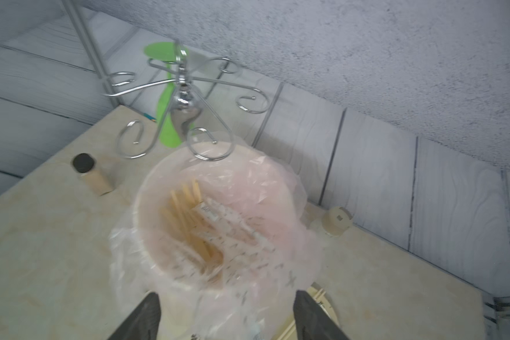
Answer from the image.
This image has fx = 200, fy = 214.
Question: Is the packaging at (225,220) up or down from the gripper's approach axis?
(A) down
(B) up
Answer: (A) down

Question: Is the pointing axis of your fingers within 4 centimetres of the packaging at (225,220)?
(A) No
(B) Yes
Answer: (A) No

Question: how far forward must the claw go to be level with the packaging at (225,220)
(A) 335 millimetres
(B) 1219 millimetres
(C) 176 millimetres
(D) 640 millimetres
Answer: (C) 176 millimetres

